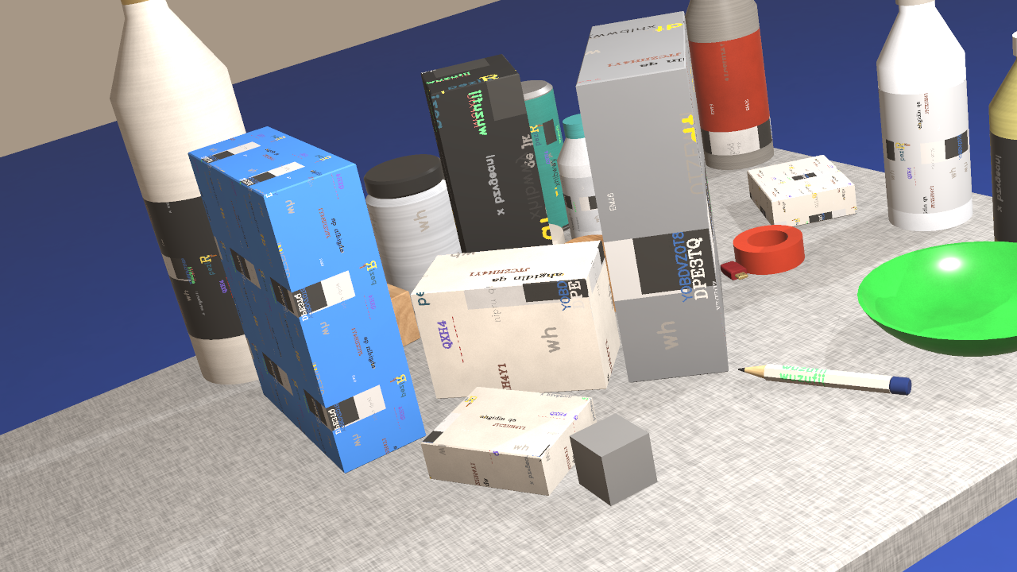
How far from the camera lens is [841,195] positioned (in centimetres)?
101.8

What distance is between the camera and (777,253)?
944 mm

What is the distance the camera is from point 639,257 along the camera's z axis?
79.8 centimetres

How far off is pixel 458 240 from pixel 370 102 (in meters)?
3.675

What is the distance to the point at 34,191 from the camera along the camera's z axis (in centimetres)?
437.6

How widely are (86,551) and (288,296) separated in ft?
0.688

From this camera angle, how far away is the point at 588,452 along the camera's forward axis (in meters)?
0.710

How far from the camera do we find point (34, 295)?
334.2cm

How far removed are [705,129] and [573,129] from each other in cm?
19.7

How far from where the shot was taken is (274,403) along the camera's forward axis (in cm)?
91.1

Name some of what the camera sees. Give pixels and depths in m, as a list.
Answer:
- box (508,439): 0.747 m

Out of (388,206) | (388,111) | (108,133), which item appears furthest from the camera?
(108,133)

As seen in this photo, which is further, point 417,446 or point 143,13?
point 143,13

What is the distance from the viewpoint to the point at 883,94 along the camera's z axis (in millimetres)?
948

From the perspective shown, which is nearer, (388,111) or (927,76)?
(927,76)

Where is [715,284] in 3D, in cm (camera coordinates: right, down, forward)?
(13.5, -0.1, 80.0)

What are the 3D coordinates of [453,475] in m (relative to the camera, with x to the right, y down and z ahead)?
(-0.034, 0.118, 0.763)

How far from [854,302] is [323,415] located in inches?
15.19
